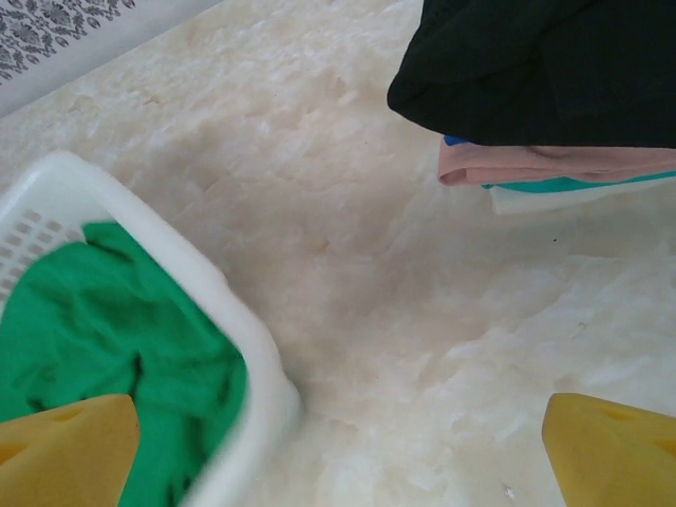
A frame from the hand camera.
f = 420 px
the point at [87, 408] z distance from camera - 0.08 m
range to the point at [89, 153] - 0.48 m
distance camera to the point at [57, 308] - 0.30 m
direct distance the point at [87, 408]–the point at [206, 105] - 0.39 m
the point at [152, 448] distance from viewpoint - 0.26 m
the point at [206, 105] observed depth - 0.42 m
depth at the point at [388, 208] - 0.28 m
